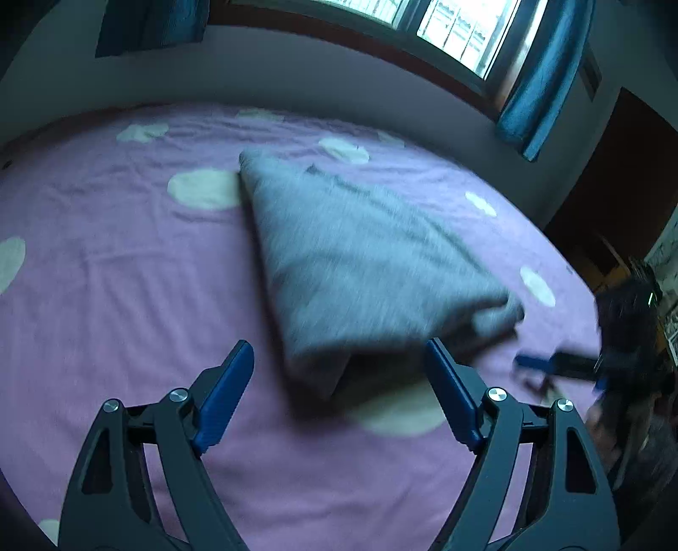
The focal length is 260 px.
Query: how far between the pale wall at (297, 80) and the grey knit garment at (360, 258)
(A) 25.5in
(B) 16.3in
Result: (A)
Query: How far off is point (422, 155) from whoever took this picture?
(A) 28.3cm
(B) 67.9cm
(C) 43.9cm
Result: (B)
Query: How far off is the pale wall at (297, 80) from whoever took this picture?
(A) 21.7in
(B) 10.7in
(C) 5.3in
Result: (A)
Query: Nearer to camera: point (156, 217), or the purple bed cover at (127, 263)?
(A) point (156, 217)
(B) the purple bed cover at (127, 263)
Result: (B)
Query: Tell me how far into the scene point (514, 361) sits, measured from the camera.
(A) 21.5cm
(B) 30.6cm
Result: (A)
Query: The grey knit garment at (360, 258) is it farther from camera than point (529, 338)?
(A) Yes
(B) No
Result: (B)
